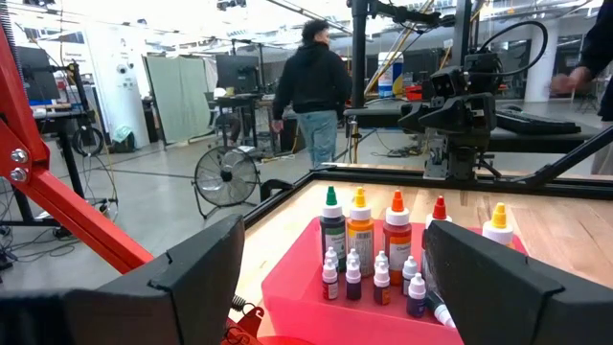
Q1. From the fingertips, how far forward (along the gripper axis) is the yellow bottle at (360, 224), in centimeters?
A1. 27.8 centimeters.

Q2. Where does the white cap at (418, 284) sit, left or right, with respect to the gripper?
A2. Right.

Q3. The white cap at (418, 284): how far in front of the fingers, along the direction the hand points, in centimeters?
A3. 19.2 centimeters.

Q4. Side offset from my fingertips to the yellow bottle at (360, 224), in centimeters?
A4. 5.9 centimeters to the right.

Q5. What's the image-vertical offset of the white cap at (418, 284) from the gripper's line in the wrist camera, in centimeters?
A5. 18.0 centimeters down.

